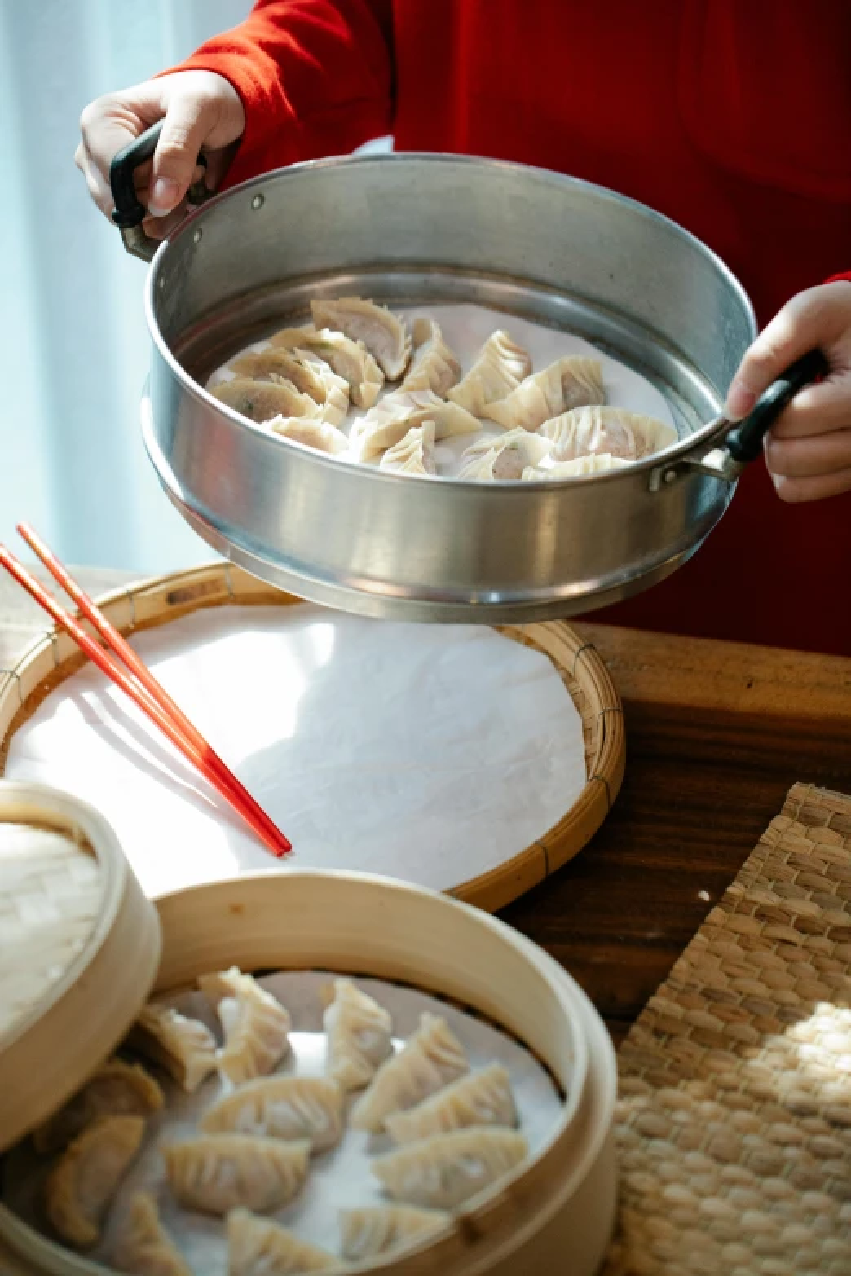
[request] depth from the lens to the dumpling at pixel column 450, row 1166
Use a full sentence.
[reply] The depth of the dumpling at pixel column 450, row 1166 is 0.845 m.
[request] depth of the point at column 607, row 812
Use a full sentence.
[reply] The depth of the point at column 607, row 812 is 1.043 m.
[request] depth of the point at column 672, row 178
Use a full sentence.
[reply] The depth of the point at column 672, row 178 is 1.198 m.
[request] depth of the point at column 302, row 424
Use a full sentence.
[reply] The depth of the point at column 302, row 424 is 1.062 m.
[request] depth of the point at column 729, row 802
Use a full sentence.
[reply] The depth of the point at column 729, row 802 is 1.064 m.
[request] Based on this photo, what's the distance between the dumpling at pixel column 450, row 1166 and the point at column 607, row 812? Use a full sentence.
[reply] The estimated distance from the point at column 607, row 812 to the dumpling at pixel column 450, row 1166 is 0.247 m.
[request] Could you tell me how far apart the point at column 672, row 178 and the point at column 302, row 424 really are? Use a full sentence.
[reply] The point at column 302, row 424 lies at a distance from the point at column 672, row 178 of about 0.289 m.
